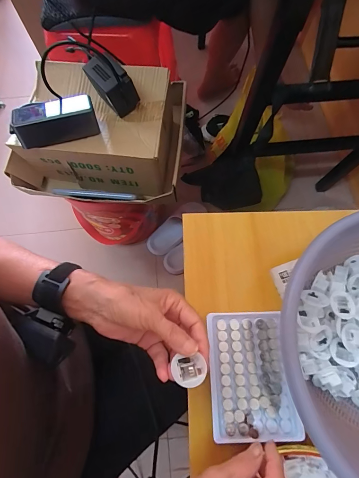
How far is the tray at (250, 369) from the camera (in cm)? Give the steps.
Opposite edges: (251, 312), (251, 442)
Physical span ≈ 15.0 cm
Apparent span = 442 - 312 = 130 px
Focal length ≈ 290 px
Depth = focal length · physical span / apparent span = 290 · 15.0 / 130 = 33.5 cm
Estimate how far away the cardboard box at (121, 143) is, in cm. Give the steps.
Opposite edges: (6, 142), (181, 142)
Physical span ≈ 34.8 cm
Apparent span = 181 - 6 = 175 px
Depth = focal length · physical span / apparent span = 290 · 34.8 / 175 = 57.7 cm
